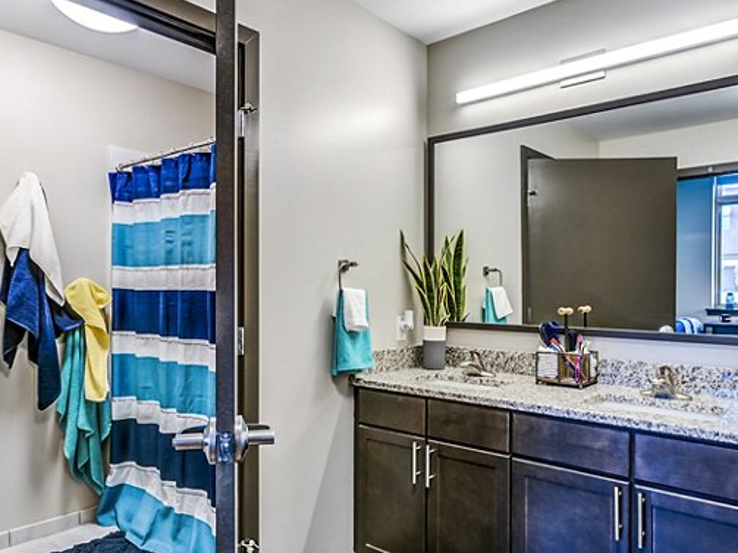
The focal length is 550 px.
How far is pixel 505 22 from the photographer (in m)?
2.65

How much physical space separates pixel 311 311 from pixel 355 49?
1.23m

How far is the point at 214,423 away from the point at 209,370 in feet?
4.90

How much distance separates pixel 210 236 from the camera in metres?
2.28

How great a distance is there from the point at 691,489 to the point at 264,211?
1.68m

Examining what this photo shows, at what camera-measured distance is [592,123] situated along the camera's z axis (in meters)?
2.41

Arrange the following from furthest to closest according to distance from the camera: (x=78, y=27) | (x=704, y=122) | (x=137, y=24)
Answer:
(x=78, y=27)
(x=704, y=122)
(x=137, y=24)

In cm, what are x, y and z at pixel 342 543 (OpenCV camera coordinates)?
(-12, 117, 241)

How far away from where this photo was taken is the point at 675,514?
1.67 metres

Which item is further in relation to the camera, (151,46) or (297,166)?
(151,46)

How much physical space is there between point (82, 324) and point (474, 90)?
2.30 m

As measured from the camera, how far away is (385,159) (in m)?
2.66

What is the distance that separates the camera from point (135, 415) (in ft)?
8.83

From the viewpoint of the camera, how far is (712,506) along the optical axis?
5.26ft

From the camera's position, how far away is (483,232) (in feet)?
9.03

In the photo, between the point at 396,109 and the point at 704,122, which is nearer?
the point at 704,122

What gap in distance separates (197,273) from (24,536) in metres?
1.61

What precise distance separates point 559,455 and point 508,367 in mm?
761

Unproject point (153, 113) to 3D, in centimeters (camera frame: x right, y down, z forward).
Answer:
(-124, -94, 312)

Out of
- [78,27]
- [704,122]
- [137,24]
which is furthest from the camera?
[78,27]

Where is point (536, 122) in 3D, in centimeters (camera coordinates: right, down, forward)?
(77, -71, 256)

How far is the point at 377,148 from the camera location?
103 inches
